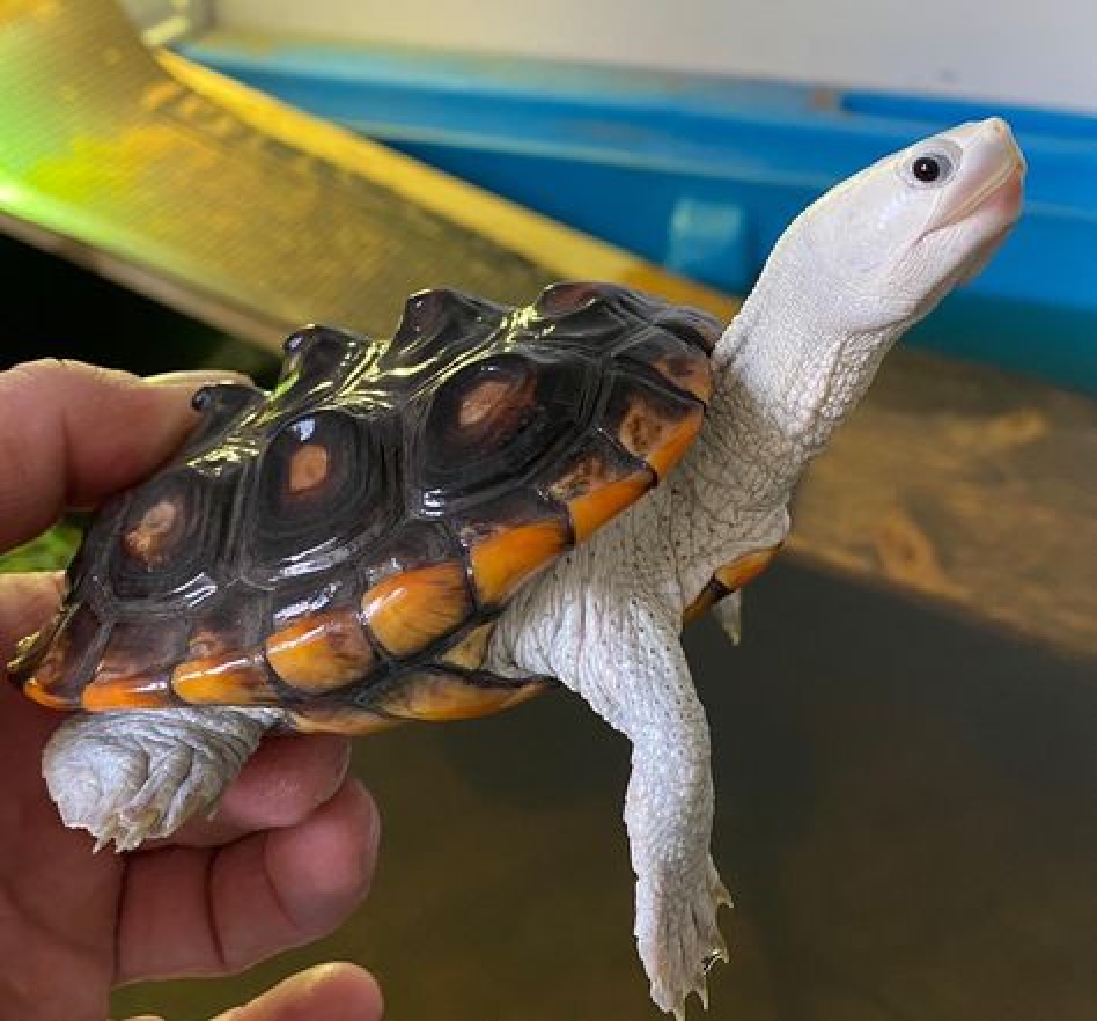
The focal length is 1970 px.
**Question:** How wide should I open the fingers to get around the turtle, in mm?
**Answer:** 97 mm

**Question:** what length is the turtle
(Unit: mm)
**Answer:** 155 mm

**Question:** Checking: how far is the turtle from my camera right now, in mm?
**Answer:** 260 mm

